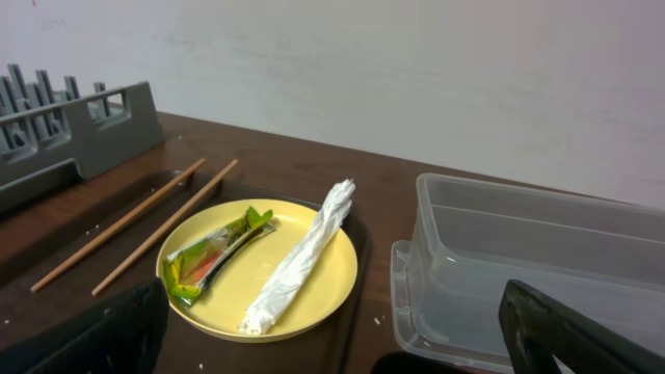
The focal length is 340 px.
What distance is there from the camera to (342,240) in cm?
36.1

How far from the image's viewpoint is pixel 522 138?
21.52 inches

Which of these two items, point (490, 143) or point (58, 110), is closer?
point (58, 110)

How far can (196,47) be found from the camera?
591 millimetres

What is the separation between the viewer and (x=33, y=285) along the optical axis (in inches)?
11.13

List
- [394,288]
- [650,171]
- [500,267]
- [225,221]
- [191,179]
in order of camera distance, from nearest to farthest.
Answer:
1. [500,267]
2. [394,288]
3. [225,221]
4. [191,179]
5. [650,171]

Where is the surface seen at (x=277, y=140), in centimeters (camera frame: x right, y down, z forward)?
(-9.3, -8.1, 61.1)

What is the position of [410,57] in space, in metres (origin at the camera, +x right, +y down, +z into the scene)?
(0.128, -0.201, 0.527)

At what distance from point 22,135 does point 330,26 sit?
423mm

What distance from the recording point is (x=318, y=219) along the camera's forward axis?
14.59 inches

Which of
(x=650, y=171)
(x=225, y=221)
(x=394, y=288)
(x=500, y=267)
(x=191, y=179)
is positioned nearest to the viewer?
(x=500, y=267)

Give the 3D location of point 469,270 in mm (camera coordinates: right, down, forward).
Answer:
(95, 58, 229)

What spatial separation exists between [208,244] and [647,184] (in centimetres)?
66.7

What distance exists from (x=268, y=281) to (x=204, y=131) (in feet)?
1.29

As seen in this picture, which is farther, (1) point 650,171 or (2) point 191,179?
(1) point 650,171

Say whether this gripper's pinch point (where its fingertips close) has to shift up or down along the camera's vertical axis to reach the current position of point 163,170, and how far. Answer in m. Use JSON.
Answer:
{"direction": "up", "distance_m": 0.055}

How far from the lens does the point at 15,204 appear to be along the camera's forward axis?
1.195ft

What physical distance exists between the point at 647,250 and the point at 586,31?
0.31 meters

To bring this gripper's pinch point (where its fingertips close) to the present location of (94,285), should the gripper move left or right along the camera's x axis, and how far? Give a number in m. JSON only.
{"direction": "left", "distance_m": 0.204}

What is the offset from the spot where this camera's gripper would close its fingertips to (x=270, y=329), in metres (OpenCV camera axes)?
(-0.047, 0.083, 0.179)

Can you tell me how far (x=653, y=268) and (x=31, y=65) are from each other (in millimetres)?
1050

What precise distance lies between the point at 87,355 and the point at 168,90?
66.5 centimetres

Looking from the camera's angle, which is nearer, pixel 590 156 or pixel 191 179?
pixel 191 179

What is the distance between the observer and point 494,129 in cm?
55.0

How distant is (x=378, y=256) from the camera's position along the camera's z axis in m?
0.37

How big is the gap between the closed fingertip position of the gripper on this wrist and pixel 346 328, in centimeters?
20.9

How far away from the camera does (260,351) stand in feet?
0.84
